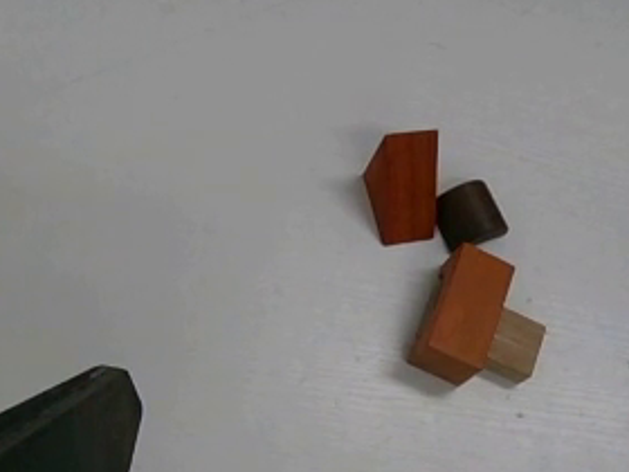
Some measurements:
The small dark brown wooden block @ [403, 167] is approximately 33mm in width.
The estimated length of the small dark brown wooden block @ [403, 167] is 54mm.
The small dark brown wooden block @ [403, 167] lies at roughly 426mm from the camera.
